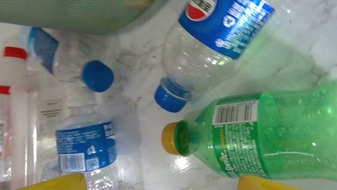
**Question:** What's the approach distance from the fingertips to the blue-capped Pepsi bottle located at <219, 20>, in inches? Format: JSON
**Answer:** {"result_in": 3.5}

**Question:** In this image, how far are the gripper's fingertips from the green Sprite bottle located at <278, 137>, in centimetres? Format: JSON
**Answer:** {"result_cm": 8.1}

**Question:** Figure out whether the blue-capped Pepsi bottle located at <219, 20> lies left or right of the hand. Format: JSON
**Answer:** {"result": "right"}

